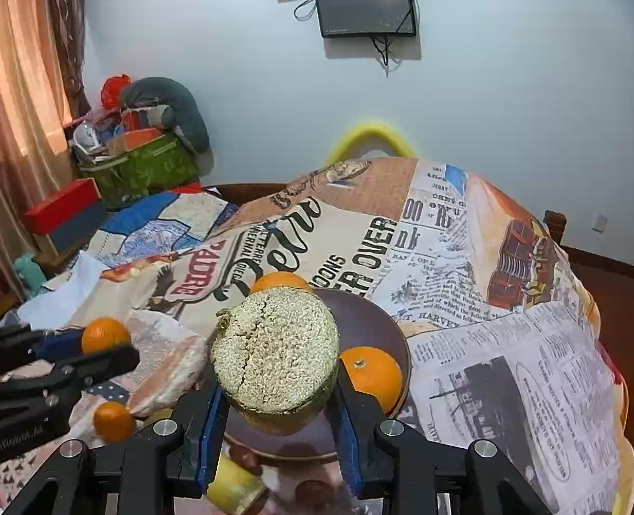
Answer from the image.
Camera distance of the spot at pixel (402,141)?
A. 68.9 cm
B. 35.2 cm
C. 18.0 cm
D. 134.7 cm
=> D
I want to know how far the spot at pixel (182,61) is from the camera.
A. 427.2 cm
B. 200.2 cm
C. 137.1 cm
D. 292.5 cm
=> C
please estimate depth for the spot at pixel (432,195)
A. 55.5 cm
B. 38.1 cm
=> A
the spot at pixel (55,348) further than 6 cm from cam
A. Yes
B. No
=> A
